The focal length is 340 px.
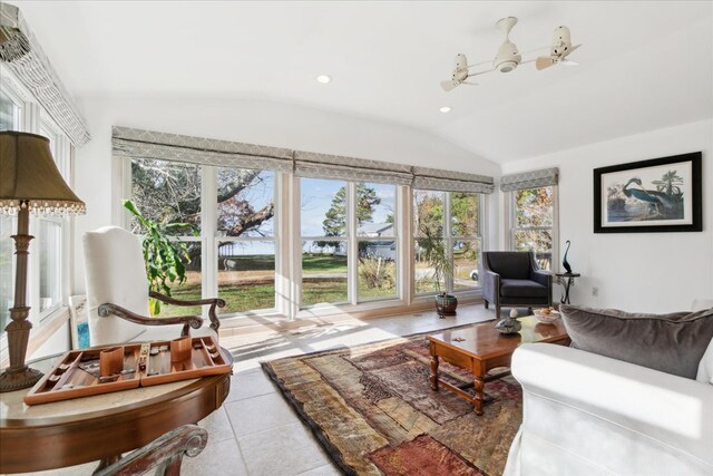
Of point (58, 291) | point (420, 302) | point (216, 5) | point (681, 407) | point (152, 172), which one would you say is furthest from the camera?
point (420, 302)

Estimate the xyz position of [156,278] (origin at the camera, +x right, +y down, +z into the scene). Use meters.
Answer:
(-1.86, 0.37, 3.15)

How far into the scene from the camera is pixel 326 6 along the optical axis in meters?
2.36

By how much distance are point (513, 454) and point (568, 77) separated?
368 cm

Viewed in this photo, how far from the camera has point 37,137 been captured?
1139 mm

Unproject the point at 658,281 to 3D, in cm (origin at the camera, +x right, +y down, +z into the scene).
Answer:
(362, 52, 405)

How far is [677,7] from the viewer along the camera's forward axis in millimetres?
2506

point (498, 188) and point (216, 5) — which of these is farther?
point (498, 188)

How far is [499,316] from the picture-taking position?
15.5 ft

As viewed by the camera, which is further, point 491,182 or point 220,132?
point 491,182

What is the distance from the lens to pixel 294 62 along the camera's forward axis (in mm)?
3096

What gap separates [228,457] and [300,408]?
0.54 metres

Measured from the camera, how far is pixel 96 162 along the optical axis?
319 centimetres

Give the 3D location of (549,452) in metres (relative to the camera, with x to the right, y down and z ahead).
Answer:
(0.74, 0.82, 1.30)

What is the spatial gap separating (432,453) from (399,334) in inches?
83.8

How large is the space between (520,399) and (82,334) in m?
3.38

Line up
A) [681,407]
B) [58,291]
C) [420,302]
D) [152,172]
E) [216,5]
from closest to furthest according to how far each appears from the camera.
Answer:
[681,407] < [216,5] < [58,291] < [152,172] < [420,302]

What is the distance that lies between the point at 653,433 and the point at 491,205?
524 centimetres

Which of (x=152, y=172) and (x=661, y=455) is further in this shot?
(x=152, y=172)

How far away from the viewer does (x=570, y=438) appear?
1236 mm

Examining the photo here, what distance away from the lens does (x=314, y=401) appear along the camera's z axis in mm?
2281

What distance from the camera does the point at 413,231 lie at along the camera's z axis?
513 cm

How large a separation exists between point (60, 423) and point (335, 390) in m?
1.82
